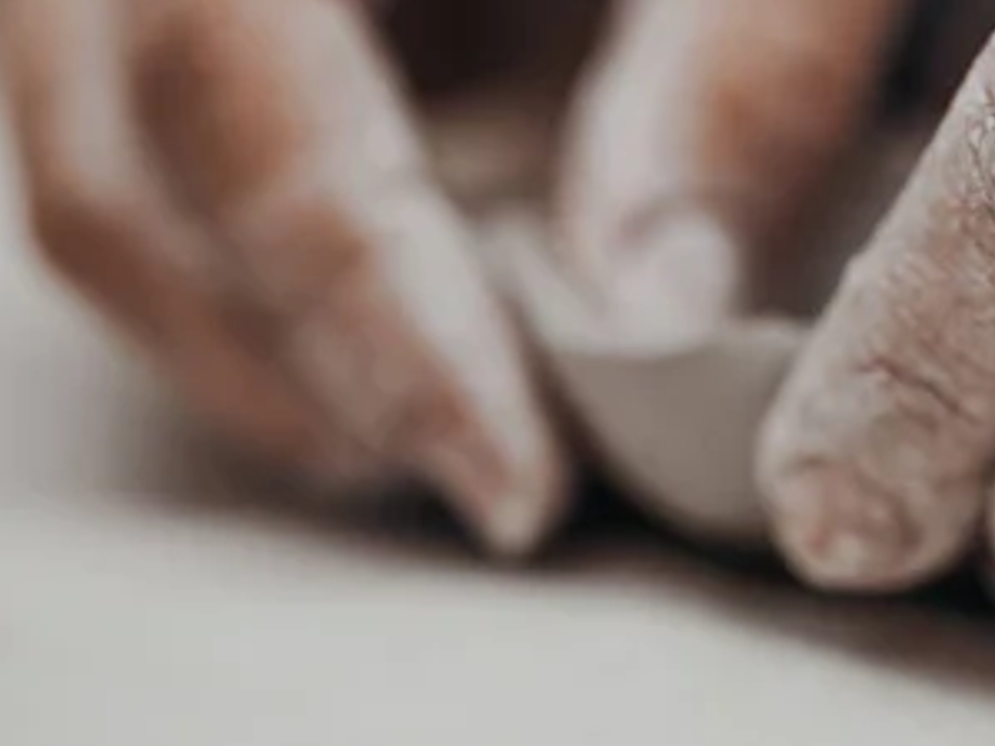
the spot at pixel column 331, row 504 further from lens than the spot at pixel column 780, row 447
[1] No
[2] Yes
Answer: 2
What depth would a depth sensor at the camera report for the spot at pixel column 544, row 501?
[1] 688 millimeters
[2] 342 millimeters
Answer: 2
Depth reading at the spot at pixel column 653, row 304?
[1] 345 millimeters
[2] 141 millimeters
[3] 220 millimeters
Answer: 1
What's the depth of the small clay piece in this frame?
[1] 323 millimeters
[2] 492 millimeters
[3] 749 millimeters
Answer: 1
